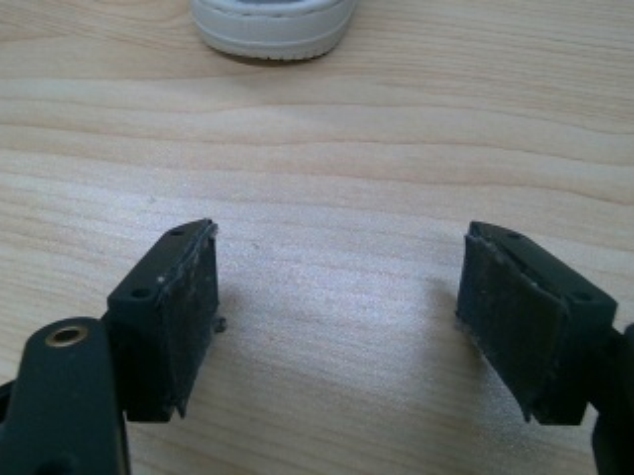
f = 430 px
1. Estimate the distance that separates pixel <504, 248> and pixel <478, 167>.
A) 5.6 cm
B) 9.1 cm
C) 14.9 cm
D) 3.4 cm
A
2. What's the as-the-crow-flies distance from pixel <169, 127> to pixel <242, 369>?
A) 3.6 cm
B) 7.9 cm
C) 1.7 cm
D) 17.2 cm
B
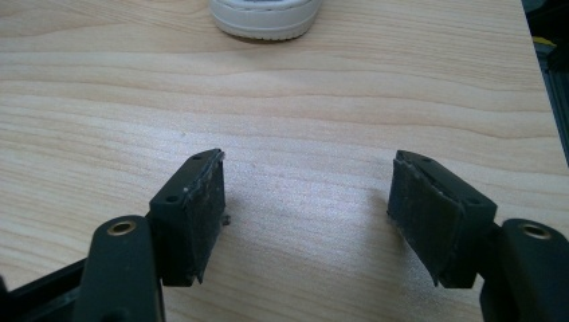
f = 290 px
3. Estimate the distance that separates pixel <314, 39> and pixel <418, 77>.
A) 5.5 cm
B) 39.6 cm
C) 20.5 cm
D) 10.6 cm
A
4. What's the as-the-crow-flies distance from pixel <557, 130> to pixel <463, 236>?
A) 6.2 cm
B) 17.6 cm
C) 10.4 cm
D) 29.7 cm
C
